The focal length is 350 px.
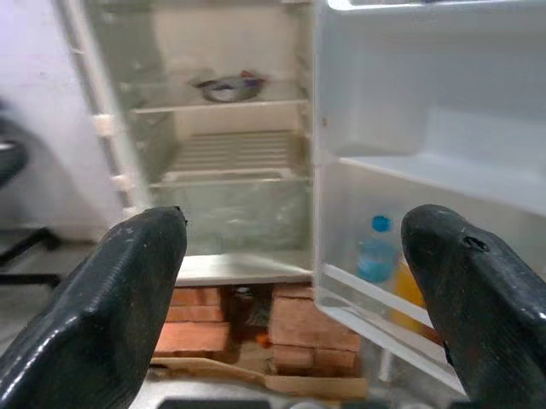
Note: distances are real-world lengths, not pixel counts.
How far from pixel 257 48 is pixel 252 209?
1.391 ft

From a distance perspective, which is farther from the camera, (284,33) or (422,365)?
(284,33)

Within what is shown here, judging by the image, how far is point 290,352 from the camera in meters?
0.821

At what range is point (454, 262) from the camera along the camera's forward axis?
7.7 centimetres

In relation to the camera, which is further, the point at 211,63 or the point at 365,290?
the point at 211,63

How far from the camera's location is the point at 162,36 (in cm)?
89.0

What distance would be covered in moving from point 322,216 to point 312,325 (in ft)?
1.092

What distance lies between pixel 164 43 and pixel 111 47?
249mm

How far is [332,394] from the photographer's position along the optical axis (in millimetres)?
820

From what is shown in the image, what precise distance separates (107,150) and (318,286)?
49.4cm

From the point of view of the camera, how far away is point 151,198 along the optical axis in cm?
83.0

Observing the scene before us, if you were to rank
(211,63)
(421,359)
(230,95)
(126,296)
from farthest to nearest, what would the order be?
1. (211,63)
2. (230,95)
3. (421,359)
4. (126,296)

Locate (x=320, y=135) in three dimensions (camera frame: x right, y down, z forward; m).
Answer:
(0.068, -0.102, 0.523)

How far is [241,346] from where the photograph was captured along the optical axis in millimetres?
955

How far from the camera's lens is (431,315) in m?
0.090

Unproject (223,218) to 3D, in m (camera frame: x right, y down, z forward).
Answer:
(-0.130, 0.039, 0.884)

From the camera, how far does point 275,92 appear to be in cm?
79.2

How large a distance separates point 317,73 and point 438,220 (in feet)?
1.415

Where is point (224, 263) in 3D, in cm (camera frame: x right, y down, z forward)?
(-12.9, 15.7, 90.2)

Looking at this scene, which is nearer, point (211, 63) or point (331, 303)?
point (331, 303)

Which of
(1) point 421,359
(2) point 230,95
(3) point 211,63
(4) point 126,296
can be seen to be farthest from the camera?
(3) point 211,63

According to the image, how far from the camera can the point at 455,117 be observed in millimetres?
457

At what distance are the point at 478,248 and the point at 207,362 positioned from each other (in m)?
0.901
